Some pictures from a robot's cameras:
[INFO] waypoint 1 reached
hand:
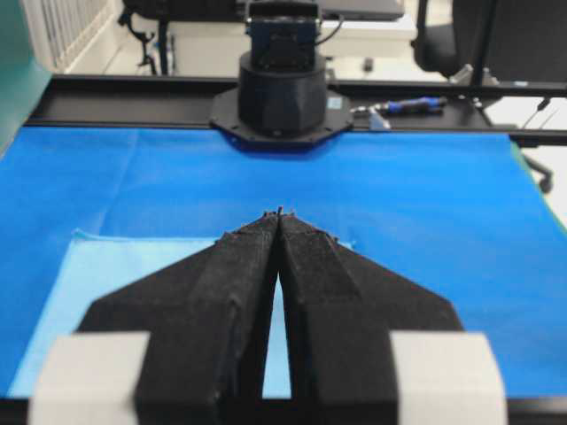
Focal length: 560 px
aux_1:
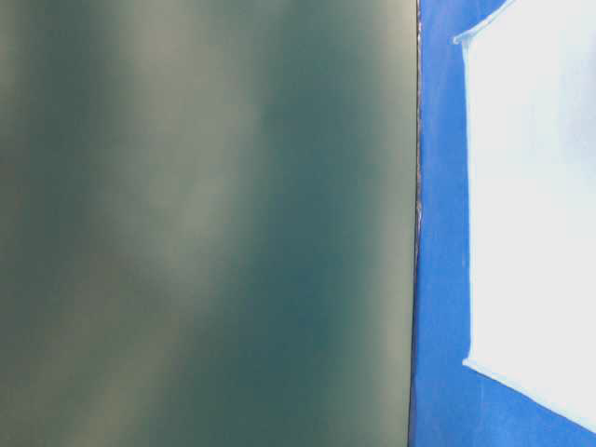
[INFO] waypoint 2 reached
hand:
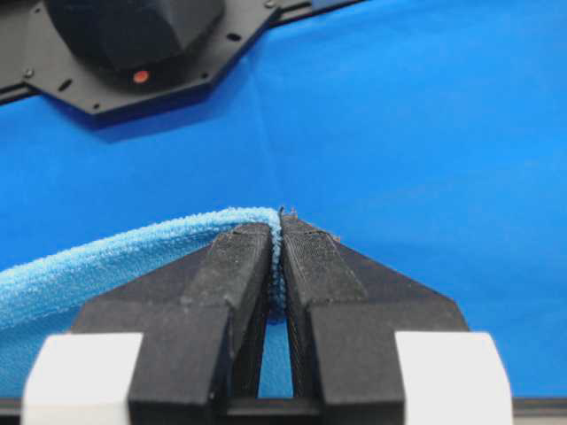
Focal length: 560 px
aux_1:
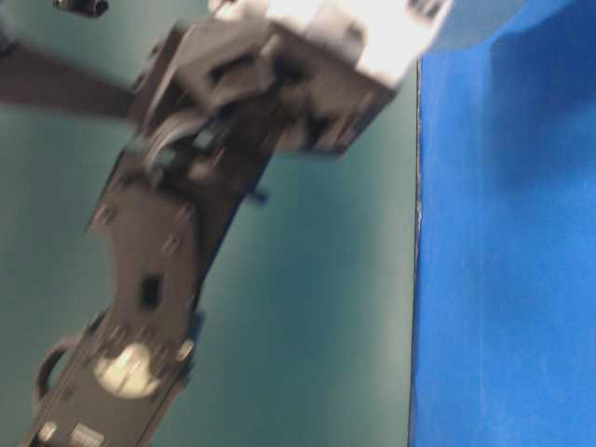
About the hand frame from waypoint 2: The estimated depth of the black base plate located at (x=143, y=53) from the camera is 33 cm.
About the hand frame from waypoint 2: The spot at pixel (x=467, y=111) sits 29 cm from the camera.
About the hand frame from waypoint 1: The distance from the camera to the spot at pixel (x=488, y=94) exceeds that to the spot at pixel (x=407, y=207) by 25 cm.
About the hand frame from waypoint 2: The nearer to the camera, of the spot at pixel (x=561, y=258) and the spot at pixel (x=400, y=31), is the spot at pixel (x=561, y=258).
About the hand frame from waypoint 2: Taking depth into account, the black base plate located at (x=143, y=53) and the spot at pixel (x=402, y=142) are 16 cm apart.
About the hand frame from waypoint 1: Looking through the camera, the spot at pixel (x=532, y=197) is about 65 cm away.
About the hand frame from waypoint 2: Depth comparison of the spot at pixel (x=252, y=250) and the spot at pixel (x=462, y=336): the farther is the spot at pixel (x=252, y=250).
